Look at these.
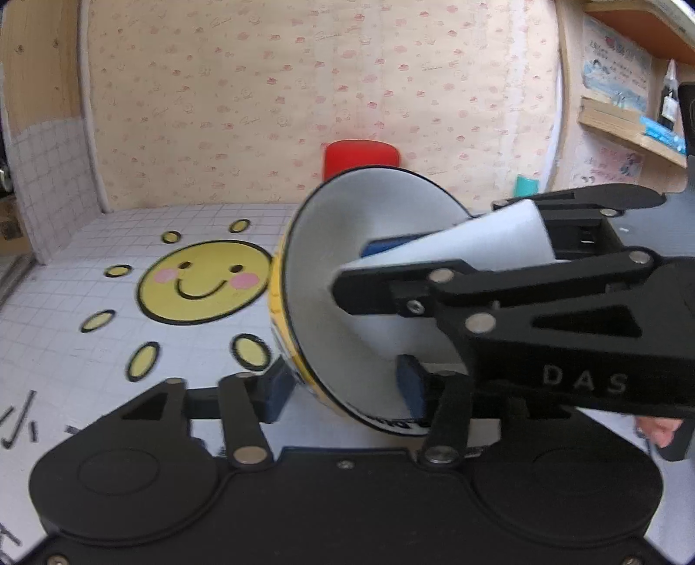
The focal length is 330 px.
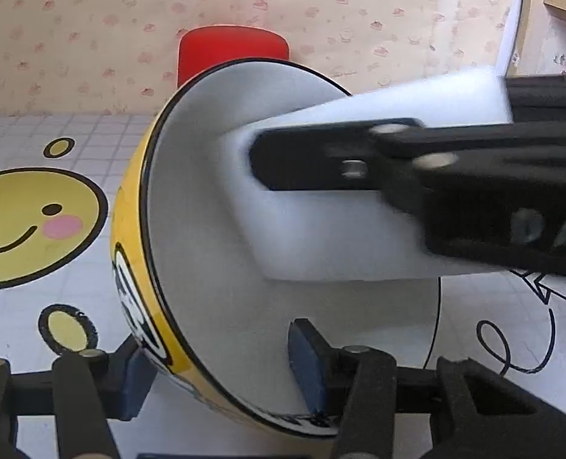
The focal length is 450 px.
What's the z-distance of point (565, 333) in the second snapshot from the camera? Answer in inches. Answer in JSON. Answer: {"result_in": 7.8}
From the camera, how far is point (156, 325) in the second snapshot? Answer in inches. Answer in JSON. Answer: {"result_in": 3.8}
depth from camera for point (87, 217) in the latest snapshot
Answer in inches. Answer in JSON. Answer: {"result_in": 9.1}
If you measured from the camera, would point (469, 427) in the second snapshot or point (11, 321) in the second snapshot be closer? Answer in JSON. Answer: {"result": "point (469, 427) in the second snapshot"}
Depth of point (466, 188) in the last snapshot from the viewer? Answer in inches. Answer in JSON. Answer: {"result_in": 3.0}
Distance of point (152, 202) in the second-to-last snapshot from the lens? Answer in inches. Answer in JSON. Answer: {"result_in": 14.4}
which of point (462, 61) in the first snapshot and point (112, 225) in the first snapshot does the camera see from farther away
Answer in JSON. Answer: {"result": "point (112, 225) in the first snapshot"}
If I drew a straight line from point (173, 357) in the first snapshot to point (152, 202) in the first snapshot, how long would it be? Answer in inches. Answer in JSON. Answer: {"result_in": 11.3}
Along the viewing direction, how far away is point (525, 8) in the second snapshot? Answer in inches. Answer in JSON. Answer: {"result_in": 12.5}
